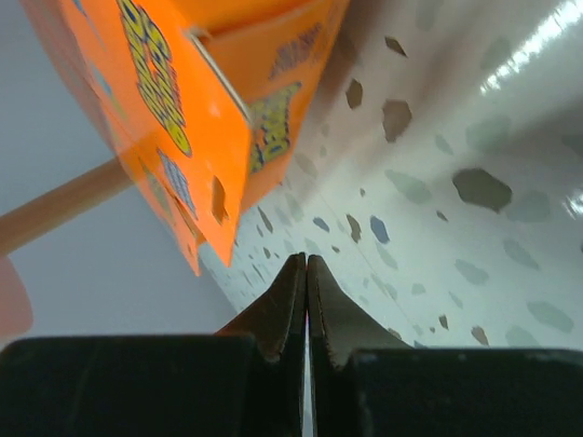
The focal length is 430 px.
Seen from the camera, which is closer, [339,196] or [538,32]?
[538,32]

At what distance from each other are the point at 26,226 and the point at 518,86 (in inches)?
14.99

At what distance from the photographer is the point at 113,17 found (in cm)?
10.6

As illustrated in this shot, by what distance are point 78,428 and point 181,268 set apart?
2.665 ft

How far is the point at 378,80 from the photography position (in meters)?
0.14

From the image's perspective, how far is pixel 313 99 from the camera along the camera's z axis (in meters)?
0.18

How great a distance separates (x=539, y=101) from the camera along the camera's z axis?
101 millimetres

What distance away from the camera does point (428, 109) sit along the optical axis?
0.13 meters

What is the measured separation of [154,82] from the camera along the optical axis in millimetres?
107

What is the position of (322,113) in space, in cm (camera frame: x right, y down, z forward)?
(1.3, -4.5, 18.4)

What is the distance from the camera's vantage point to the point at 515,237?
0.13m

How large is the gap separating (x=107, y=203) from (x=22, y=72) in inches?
15.44

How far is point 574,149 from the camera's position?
100mm

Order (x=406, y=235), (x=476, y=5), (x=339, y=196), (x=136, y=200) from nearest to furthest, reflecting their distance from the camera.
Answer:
(x=476, y=5)
(x=406, y=235)
(x=339, y=196)
(x=136, y=200)

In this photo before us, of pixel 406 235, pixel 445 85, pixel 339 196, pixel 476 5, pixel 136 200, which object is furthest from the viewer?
pixel 136 200

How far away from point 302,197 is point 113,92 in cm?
12.4

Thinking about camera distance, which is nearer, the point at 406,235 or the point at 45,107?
the point at 406,235

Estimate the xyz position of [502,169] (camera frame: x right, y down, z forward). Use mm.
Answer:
(62, -14, 121)

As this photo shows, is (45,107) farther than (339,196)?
Yes

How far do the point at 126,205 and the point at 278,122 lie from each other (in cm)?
75.2

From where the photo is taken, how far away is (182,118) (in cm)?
10.4

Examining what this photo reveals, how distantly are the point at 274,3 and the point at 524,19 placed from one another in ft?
0.19

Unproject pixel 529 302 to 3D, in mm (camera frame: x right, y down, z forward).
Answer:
(82, 29, 142)
